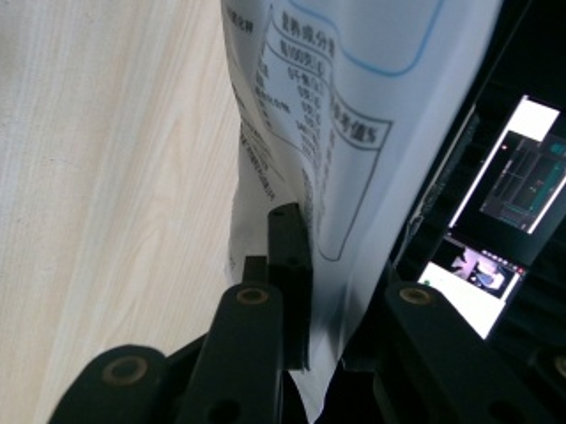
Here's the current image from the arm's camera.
What's the camera-distance offset of the spot at 30,235 beyond the spot at 276,129 in metres? Just the number. 0.112
Please determine how far apart the spot at 30,235 and the spot at 133,103 are. Give it in metres. Just the number. 0.091
If you measured straight from the spot at 457,290 to the spot at 349,265 with a ruler, what would you get in metres? Just the number. 1.736
Need to know the nearer one: the spot at 349,265 or the spot at 160,290. spot at 349,265
farther from camera: the spot at 457,290 or the spot at 154,322? spot at 457,290
